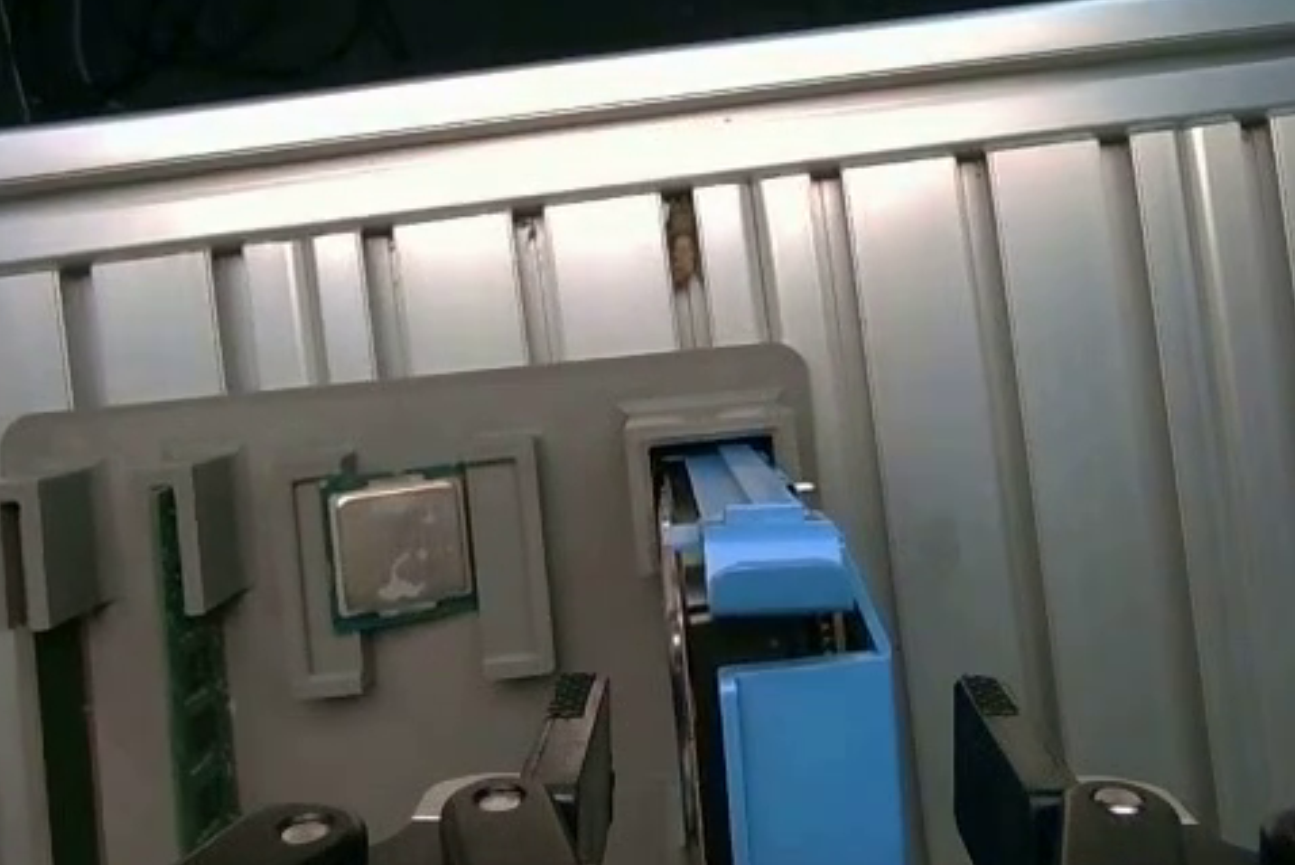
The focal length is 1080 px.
1. What would you say the width of the processor chip is? (Unit: metres) Reply in plain English.
0.033m wide.
2. How far is the processor chip from where the picture was taken? (Unit: metres) Reply in plain English.
About 0.265m from the camera.
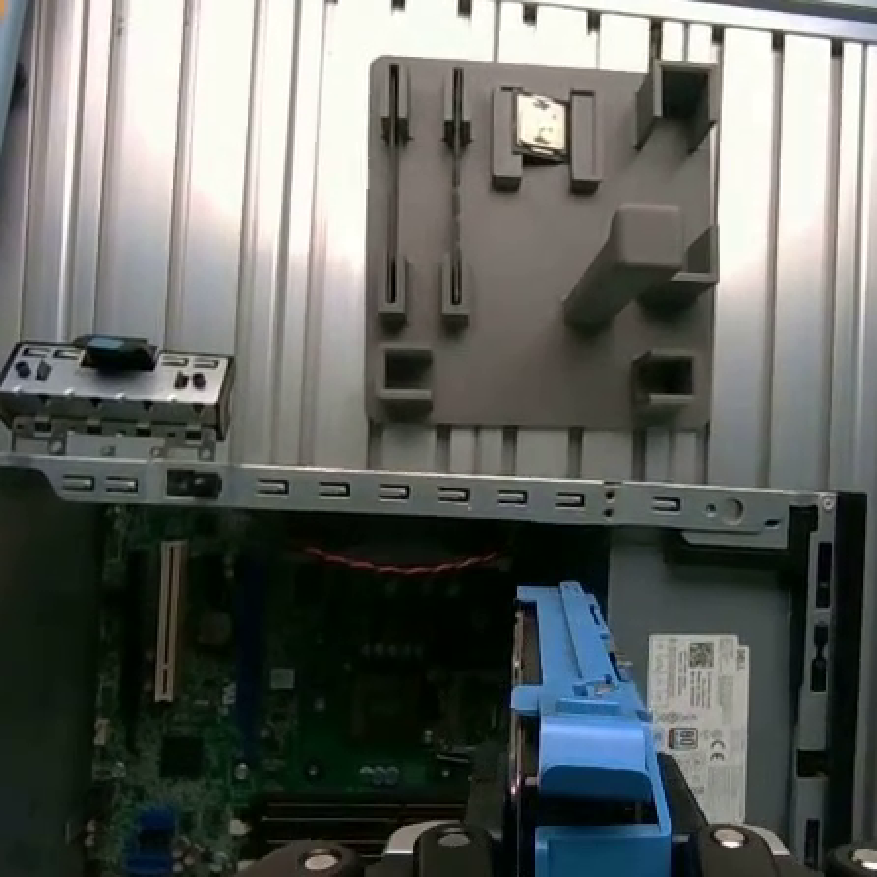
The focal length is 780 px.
3. What would you say the width of the grey parts tray is? (Unit: metres) Reply in plain English.
0.200m wide.
4. How far is the grey parts tray from where the picture was taken? (Unit: metres) Reply in plain English.
About 0.462m from the camera.
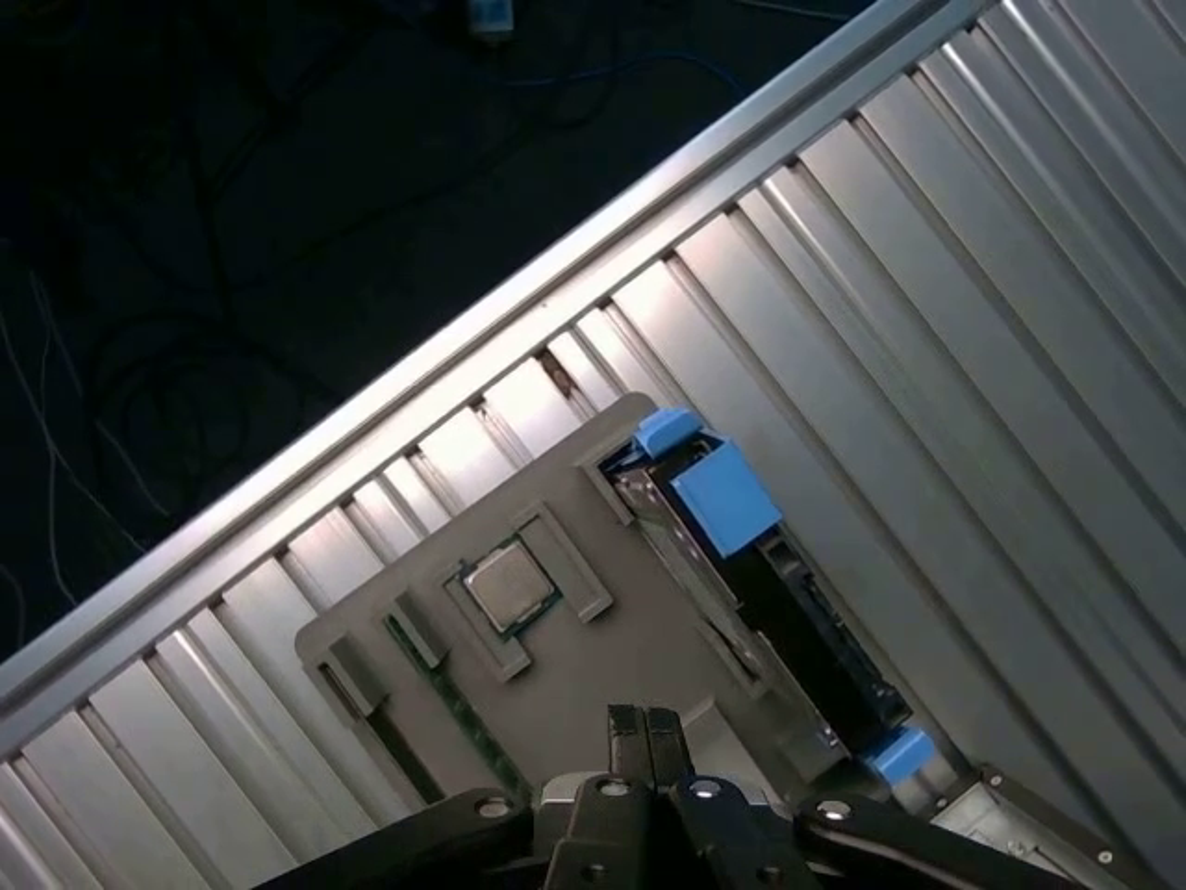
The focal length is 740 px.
5. How far is the processor chip from where the picture was taken? (Unit: metres) Reply in plain English.
About 0.341m from the camera.
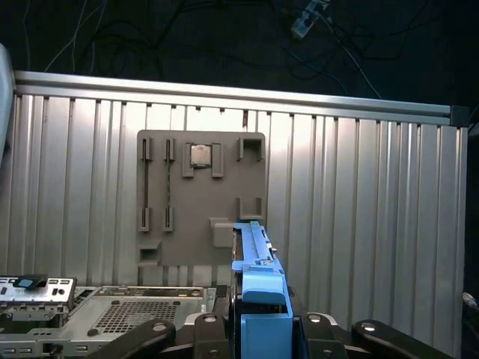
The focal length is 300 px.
6. How far is the grey parts tray from where the picture was taken? (Unit: metres) Reply in plain English.
About 0.478m from the camera.
